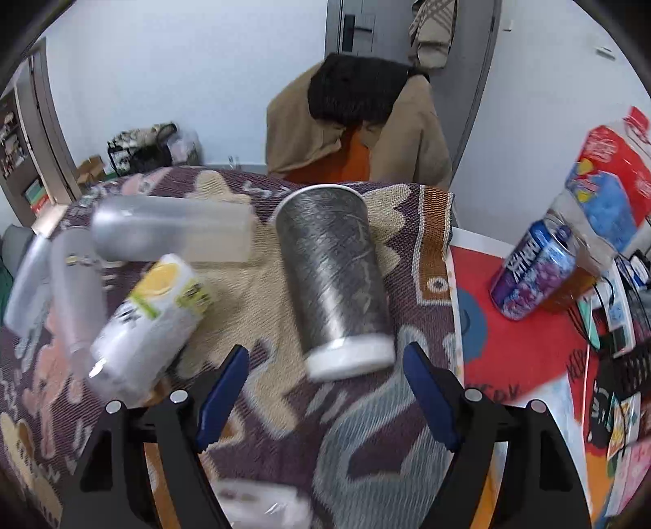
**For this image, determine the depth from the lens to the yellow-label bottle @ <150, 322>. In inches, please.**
~5.8 inches

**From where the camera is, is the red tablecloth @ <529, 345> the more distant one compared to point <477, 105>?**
no

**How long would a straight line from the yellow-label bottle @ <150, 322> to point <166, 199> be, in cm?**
~13.9 centimetres

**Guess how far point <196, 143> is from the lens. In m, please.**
~1.411 metres

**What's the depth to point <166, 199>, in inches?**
~8.4 inches

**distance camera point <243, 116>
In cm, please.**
~126.5 centimetres

